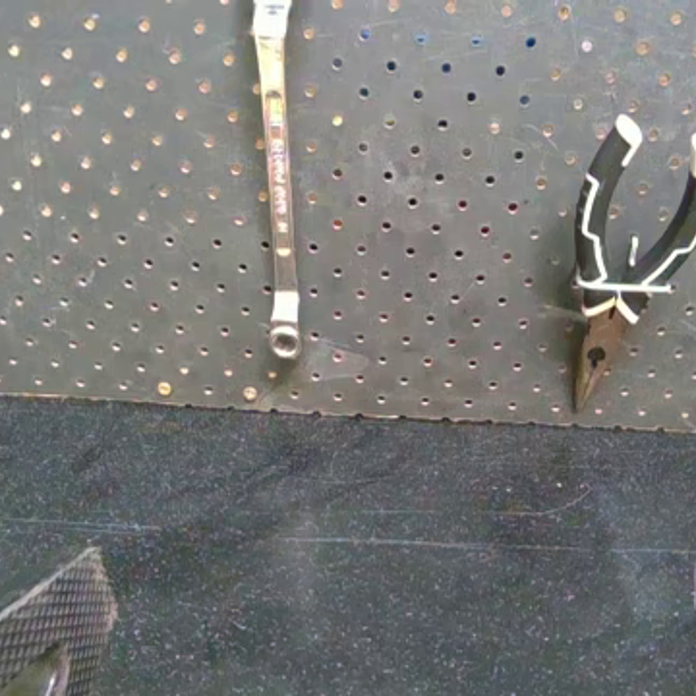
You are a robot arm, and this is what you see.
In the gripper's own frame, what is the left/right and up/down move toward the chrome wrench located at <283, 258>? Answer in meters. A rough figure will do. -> Left: 0.08 m and down: 0.03 m
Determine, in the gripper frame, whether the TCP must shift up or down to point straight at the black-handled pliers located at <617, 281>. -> Down
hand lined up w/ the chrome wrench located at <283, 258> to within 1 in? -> No
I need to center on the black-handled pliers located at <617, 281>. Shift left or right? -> Right
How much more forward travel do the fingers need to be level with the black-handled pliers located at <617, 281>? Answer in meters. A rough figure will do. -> About 0.25 m
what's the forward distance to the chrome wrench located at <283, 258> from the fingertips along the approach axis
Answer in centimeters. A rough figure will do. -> About 25 cm
